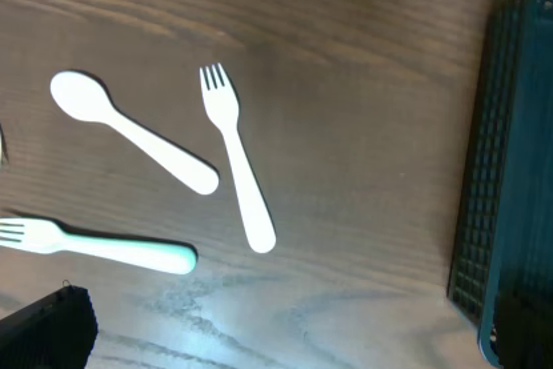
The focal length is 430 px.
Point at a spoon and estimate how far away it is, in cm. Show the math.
Pixel: (80, 96)
Edge pixels: (54, 78), (217, 187)
Span in the image = sqrt((217 - 54)^2 + (187 - 78)^2) = 196 px
Physical span ≈ 16.0 cm
Distance = focal length * physical span / span in the image = 430 * 16.0 / 196 = 35.1 cm
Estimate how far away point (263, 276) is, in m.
0.36
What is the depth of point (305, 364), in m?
0.35
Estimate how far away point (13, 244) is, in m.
0.34
